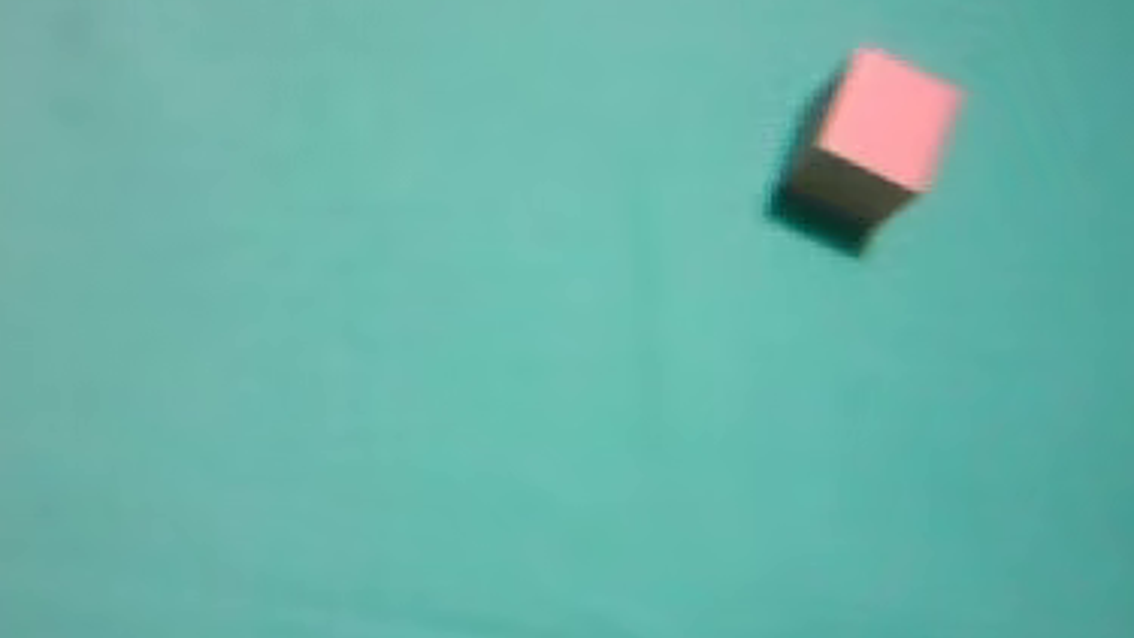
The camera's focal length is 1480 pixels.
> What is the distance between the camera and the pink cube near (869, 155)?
approximately 14.9 in
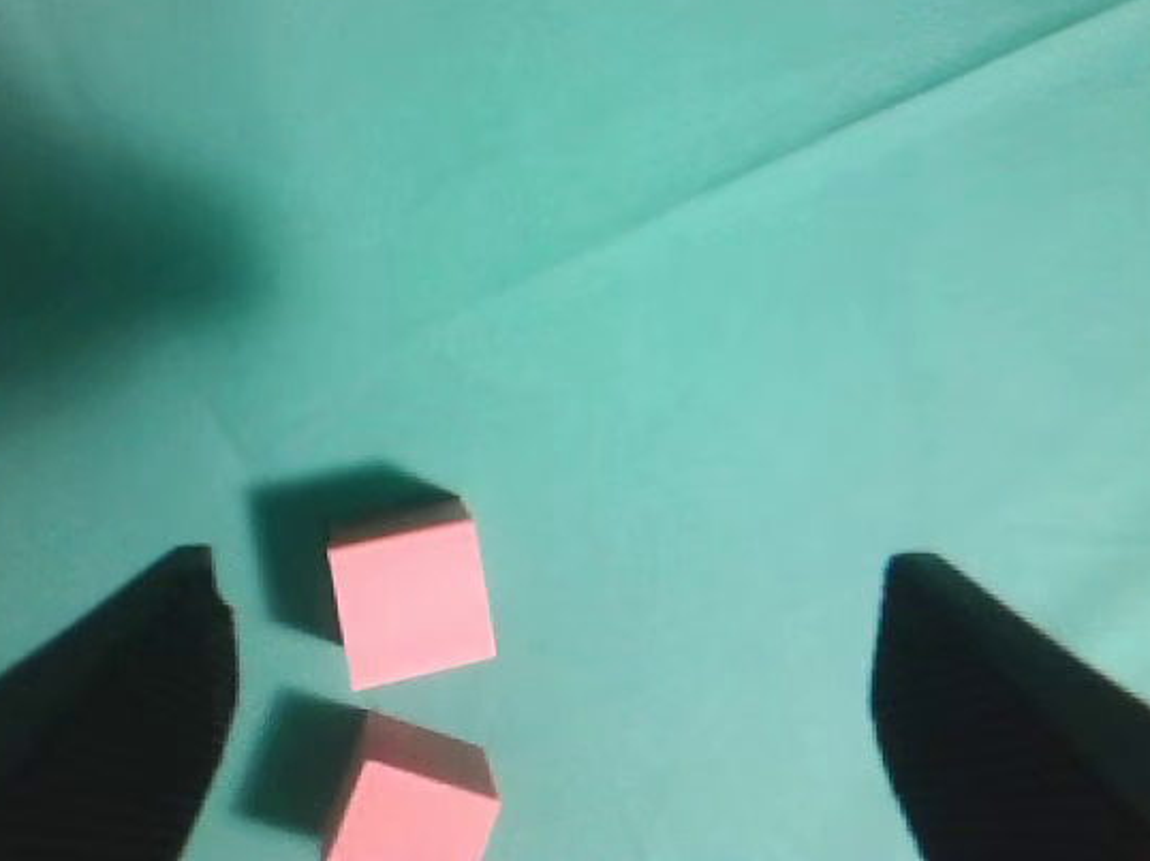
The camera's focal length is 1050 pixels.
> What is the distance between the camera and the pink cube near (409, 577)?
approximately 8.5 in
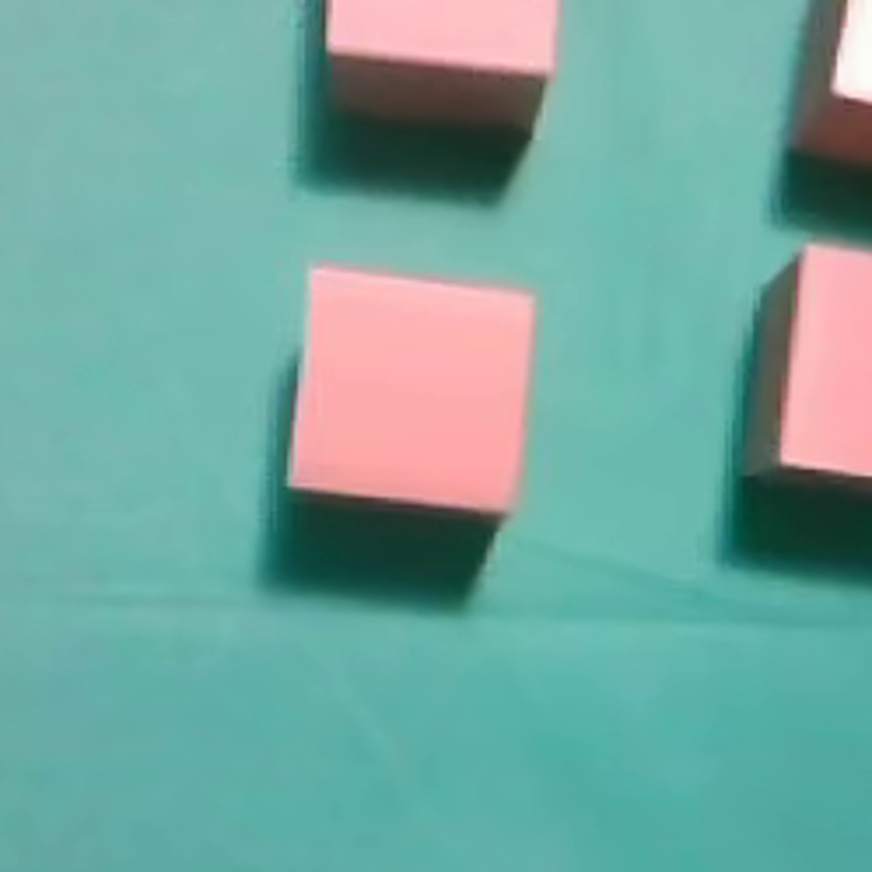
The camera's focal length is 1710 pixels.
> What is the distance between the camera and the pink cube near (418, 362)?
approximately 8.9 in
